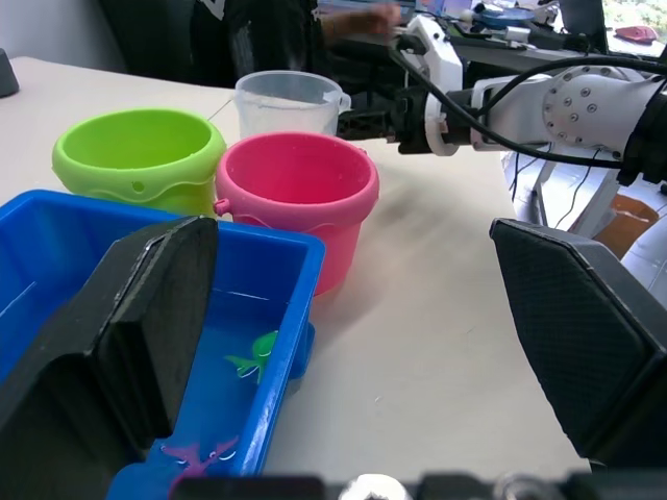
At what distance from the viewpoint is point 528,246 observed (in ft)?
0.275

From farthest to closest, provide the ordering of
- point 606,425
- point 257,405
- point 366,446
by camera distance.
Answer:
1. point 366,446
2. point 257,405
3. point 606,425

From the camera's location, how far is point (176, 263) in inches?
2.78

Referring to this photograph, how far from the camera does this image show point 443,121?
0.369 metres

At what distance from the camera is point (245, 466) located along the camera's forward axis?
153mm

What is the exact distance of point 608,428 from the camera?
64mm

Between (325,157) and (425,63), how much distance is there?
0.140 m

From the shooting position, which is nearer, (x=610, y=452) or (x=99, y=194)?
(x=610, y=452)

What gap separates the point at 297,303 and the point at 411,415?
4.41 inches

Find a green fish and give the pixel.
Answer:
(265,345)

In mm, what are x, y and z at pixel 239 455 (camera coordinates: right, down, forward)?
(-35, 80, 157)

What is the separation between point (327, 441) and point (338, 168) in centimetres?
20.8

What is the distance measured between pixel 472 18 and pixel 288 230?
1064mm

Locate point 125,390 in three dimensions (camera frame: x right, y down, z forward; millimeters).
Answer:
(-30, 21, 61)

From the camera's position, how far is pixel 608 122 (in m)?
0.290

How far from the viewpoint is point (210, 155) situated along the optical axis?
1.018ft

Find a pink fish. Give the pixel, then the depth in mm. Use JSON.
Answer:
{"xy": [193, 457], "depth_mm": 214}

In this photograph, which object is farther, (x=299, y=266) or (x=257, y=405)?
(x=299, y=266)

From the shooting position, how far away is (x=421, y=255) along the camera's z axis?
38.9 cm
